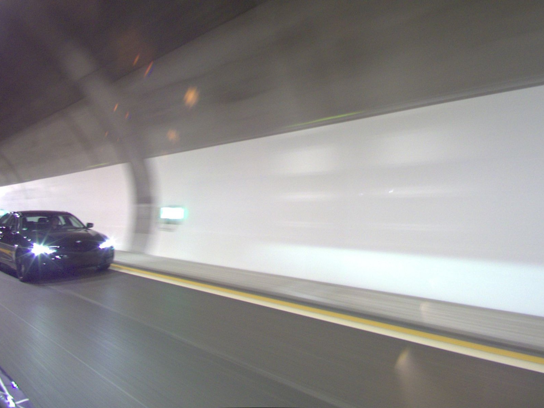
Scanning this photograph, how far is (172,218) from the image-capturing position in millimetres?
10008

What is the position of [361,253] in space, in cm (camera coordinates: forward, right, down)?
(624, 163, 87)

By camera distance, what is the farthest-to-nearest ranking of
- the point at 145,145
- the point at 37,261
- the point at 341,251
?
1. the point at 145,145
2. the point at 37,261
3. the point at 341,251

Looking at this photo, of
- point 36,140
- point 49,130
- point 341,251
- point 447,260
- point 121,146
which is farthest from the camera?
point 36,140

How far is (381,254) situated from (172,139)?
21.1ft

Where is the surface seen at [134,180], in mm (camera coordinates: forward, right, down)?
(11463, -4700, -777)

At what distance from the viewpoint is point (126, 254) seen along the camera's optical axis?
1090cm

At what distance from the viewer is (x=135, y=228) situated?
1139 cm

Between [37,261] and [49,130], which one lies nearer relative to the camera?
[37,261]

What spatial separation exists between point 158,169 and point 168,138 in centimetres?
126

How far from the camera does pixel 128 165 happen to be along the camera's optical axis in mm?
11400

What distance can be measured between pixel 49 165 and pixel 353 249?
15432mm

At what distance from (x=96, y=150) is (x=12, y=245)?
523 cm

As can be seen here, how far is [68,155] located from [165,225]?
6.90 metres

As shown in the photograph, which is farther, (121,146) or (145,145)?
(121,146)

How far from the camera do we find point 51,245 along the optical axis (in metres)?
8.35

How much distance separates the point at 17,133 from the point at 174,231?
1096 centimetres

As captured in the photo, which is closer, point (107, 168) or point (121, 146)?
point (121, 146)

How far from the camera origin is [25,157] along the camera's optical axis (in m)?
17.0

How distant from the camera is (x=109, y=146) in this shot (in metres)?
11.7

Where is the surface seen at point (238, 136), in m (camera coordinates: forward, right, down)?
(8.04, -0.80, -1.55)

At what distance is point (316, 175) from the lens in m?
6.96

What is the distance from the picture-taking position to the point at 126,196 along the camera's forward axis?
11976 mm
